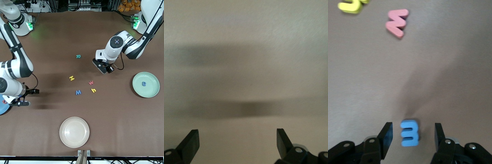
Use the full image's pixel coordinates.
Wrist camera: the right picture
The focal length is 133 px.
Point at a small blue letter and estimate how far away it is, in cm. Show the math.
Position in the image: (409, 132)
Edge pixels: (408, 120), (410, 146)
Size in the image = sqrt((410 - 408)^2 + (146 - 120)^2) = 26 px
Real size ≈ 3.8 cm
Distance from the camera = focal length * real size / size in the image = 133 * 3.8 / 26 = 19.4 cm
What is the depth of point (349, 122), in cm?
18.6
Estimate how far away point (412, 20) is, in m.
0.178
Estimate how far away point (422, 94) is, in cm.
18.9
